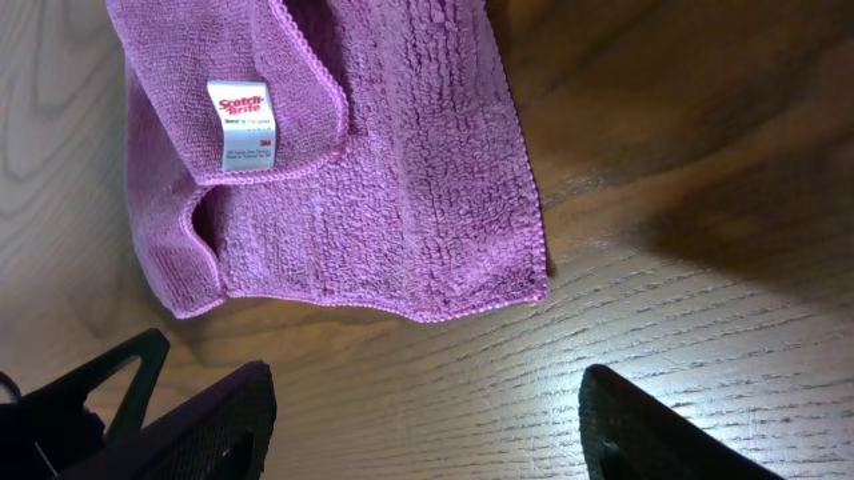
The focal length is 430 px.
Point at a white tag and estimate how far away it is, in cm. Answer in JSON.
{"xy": [242, 98], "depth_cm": 15.9}
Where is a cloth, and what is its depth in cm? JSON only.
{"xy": [387, 222], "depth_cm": 16.2}
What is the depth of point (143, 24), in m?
0.18
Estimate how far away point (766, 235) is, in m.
0.10
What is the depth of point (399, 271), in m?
0.16
